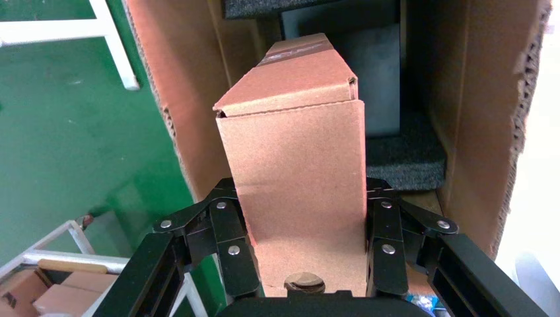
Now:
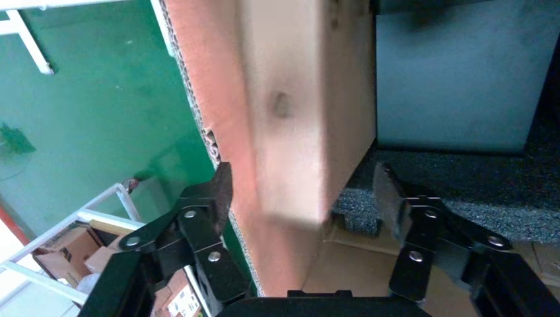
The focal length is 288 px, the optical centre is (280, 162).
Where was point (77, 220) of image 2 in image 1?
[23, 263]
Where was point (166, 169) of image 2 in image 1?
[123, 202]
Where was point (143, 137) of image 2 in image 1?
[97, 170]
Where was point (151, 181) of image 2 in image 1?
[107, 216]
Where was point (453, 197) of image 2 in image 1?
hidden
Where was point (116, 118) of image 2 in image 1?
[67, 153]
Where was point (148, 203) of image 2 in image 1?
[105, 239]
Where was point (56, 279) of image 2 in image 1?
out of view
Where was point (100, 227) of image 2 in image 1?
[50, 266]
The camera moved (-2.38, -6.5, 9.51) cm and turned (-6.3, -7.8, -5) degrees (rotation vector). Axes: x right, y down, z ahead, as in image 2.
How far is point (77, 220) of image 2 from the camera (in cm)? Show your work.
In image 1: (23, 263)
Lens distortion: small
Corrected for the turn = (23, 263) rotated by (6.3, 7.8, 5) degrees = (86, 202)
Disparity in y = 202 - 220 = -18 px
Pixels from centre = 202 - 162 = 40 px
Depth = (focal length · move down - pixels from centre · move ahead) / disparity = (288 · (-6.5) - 40 · 9.51) / (-18) = (-1872 - 380.4) / (-18) = -2252.4 / (-18) = 125.1 cm
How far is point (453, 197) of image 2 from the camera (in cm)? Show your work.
In image 1: hidden, so can't triangulate
Estimated depth ≈ 28.8 cm
